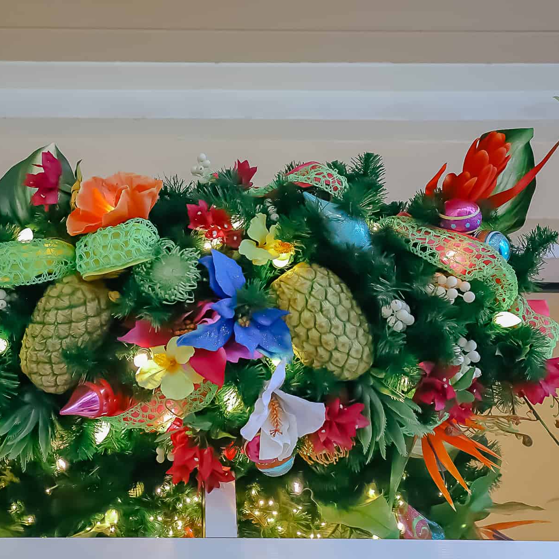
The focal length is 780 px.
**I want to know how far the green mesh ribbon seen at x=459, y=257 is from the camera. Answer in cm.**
102.9 cm

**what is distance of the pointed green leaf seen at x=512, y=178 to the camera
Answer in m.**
1.117 m

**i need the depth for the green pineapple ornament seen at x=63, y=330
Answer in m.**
0.977 m

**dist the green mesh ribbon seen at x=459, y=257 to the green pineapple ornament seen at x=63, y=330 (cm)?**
52.0 cm

